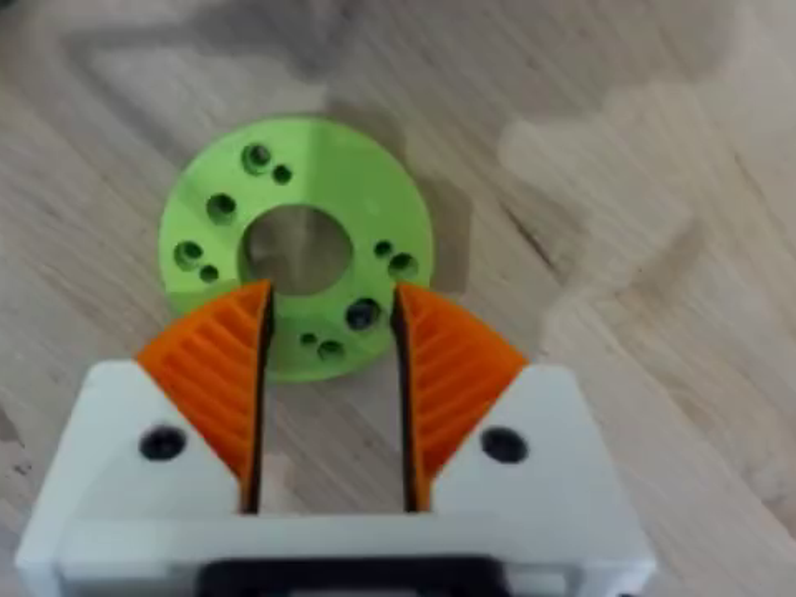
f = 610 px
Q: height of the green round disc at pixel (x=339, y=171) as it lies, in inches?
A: 0.8 inches
